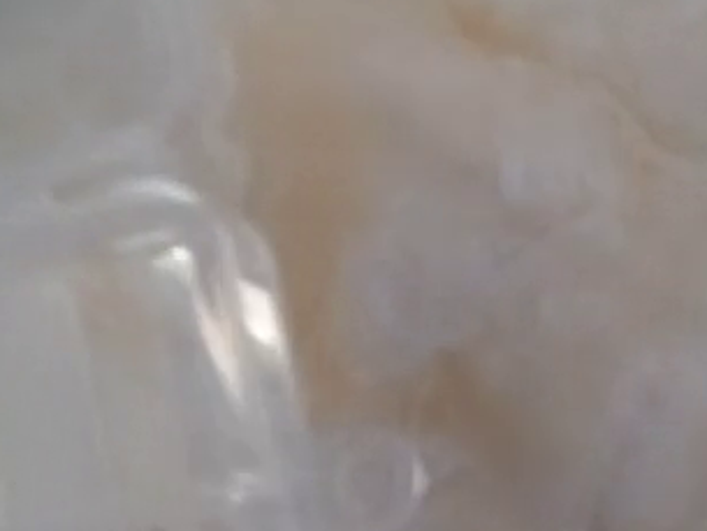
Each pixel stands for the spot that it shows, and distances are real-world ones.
**Question:** How far do you reckon the point at 161,24 is from the point at 645,107? Say it as you would aloud.
**Answer:** Eight centimetres

**Question:** camera to the point at 471,474 distance pls
Say it as you would aloud.
**Answer:** Sixteen centimetres

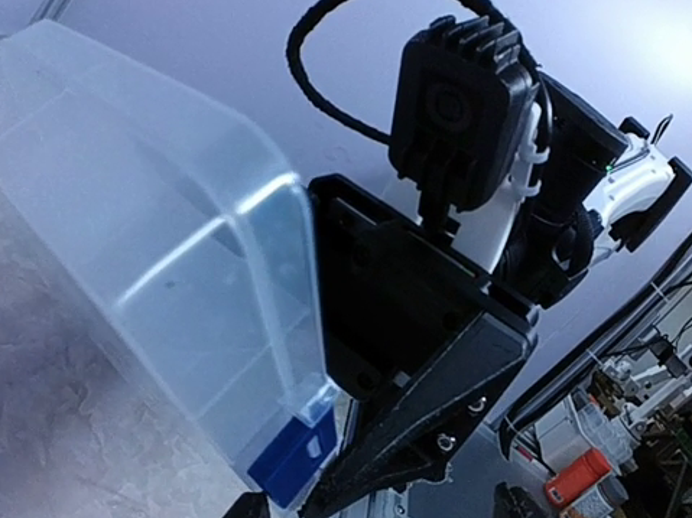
**Question:** How far do you reckon the point at 636,74 is from the point at 187,33? Say it as you would aloud.
**Answer:** Sixty-five centimetres

**Question:** camera to the point at 588,322 distance pls
Say it as you would aloud.
**Answer:** Seventy-three centimetres

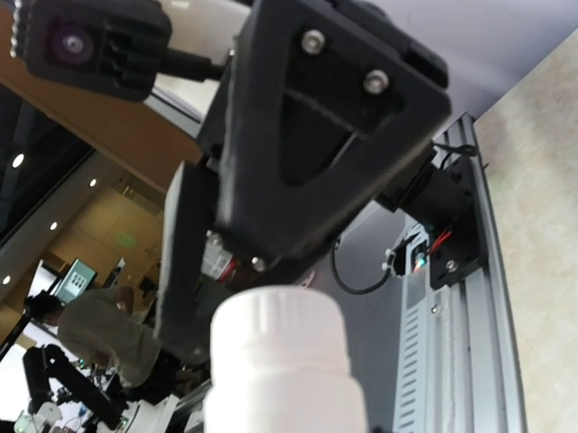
**Question:** How far do you reckon the point at 282,343 is from the point at 209,354? Say it as you would aloud.
**Answer:** Five centimetres

**Question:** camera to the point at 66,234 distance pls
Say it as you would aloud.
**Answer:** Four hundred fifty centimetres

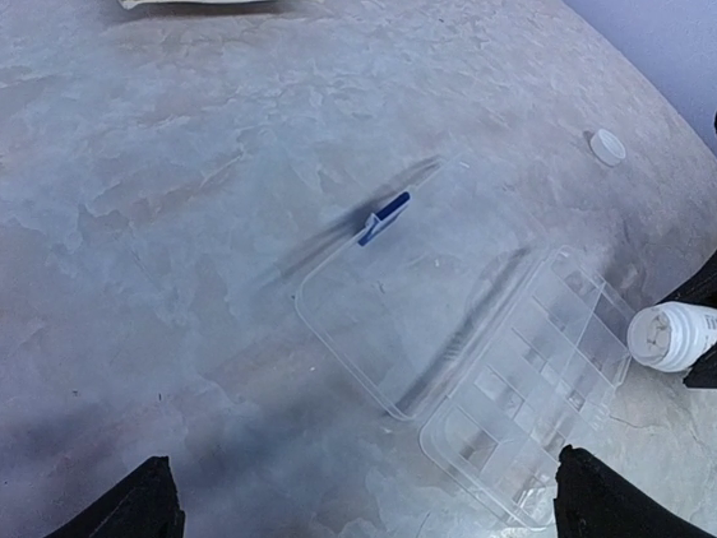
**Question:** How far do you reckon the point at 223,501 is from the point at 44,295? Say it as you would aloud.
**Answer:** Ten centimetres

**Question:** camera to the point at 209,362 distance pls
Say it as you would aloud.
**Answer:** Fifteen centimetres

